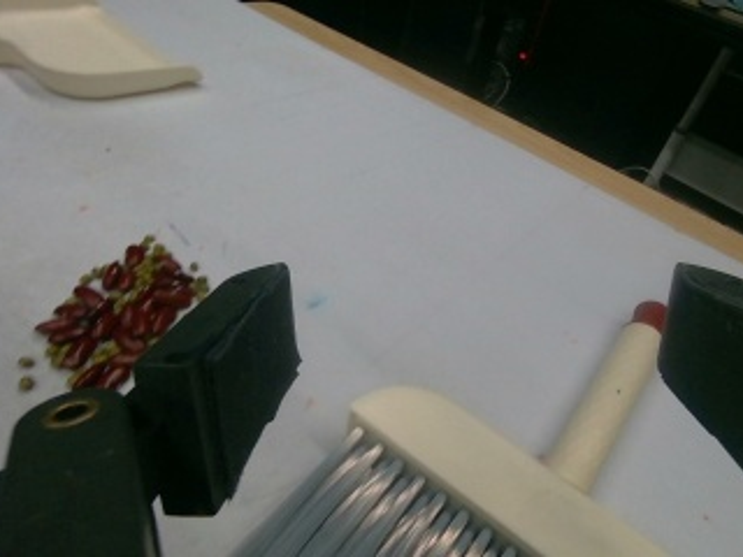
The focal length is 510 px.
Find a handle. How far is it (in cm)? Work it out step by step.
Position in the image: (583, 444)
Edge pixels: (592, 380), (632, 403)
Size in pixels = sqrt((632 - 592)^2 + (403 - 380)^2) = 46 px
Actual size: about 2.1 cm
Distance from the camera = focal length * actual size / size in pixels = 510 * 2.1 / 46 = 23.3 cm
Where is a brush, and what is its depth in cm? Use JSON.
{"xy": [426, 488], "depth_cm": 17.9}
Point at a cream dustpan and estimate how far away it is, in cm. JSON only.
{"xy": [54, 38], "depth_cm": 40.5}
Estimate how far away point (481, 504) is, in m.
0.172
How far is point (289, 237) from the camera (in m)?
0.288
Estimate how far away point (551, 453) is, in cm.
21.6
